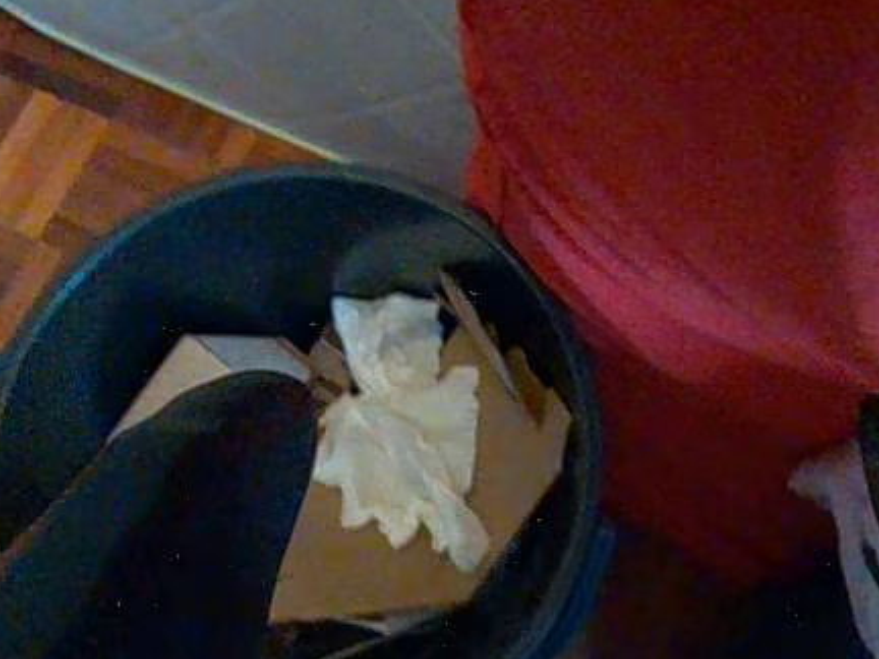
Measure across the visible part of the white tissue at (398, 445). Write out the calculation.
Real size ≈ 16.1 cm
Endpoints: (392, 295), (402, 545)
Size in the image = sqrt((402 - 392)^2 + (545 - 295)^2) = 250 px
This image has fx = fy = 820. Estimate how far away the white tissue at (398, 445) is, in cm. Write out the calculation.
Depth = focal length * real size / size in the image = 820 * 16.1 / 250 = 52.8 cm
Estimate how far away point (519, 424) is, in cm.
46.0
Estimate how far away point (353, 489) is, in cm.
49.2
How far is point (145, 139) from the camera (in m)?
0.713
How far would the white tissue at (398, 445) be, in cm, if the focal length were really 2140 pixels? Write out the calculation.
Depth = focal length * real size / size in the image = 2140 * 16.1 / 250 = 137.8 cm
